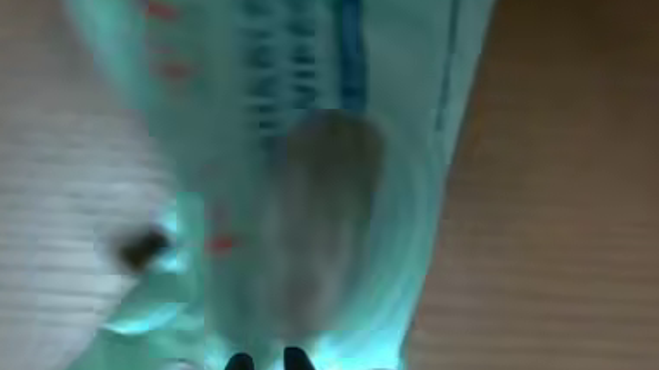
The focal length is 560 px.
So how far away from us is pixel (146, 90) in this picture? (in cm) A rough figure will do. about 11 cm
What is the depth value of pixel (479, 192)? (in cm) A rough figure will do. about 13 cm
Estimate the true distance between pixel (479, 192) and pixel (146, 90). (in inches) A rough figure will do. about 3 in
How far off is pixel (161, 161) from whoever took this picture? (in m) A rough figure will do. about 0.12 m
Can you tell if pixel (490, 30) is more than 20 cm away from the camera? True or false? false
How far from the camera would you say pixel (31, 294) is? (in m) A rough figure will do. about 0.13 m
